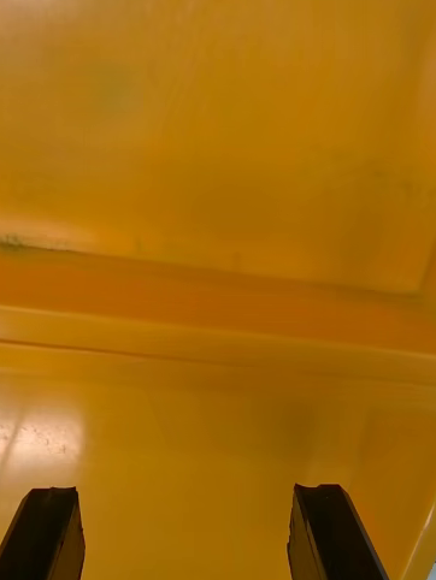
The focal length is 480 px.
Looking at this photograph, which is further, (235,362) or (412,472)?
(412,472)

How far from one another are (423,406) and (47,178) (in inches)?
8.12

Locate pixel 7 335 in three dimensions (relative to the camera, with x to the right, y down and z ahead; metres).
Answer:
(-0.083, 0.018, 0.182)

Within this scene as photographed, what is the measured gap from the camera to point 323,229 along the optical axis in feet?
0.833

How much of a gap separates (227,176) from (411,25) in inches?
4.36

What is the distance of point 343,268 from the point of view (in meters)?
0.264

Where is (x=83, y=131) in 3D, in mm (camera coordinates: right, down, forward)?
(-64, -76, 220)

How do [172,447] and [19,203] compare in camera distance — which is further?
[172,447]

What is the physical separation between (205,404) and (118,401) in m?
0.051

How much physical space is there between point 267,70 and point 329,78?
1.19 inches

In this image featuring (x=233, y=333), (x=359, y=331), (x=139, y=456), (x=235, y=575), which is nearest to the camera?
(x=233, y=333)

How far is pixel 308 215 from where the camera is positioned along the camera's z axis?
250mm

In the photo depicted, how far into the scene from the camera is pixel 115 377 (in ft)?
0.640

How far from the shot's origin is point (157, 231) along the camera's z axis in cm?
24.2

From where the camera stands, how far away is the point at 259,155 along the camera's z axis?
236 mm

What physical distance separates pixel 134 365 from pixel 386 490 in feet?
0.600

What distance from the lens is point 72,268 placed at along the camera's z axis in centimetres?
22.8

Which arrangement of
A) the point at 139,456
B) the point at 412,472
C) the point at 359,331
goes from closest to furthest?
the point at 359,331 → the point at 412,472 → the point at 139,456

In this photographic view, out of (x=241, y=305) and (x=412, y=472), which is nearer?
(x=241, y=305)

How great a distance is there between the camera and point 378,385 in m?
0.214

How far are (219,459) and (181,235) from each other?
0.479 feet

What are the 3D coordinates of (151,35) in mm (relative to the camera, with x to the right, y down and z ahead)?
(-30, -116, 210)

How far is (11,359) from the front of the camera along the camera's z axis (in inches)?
7.32
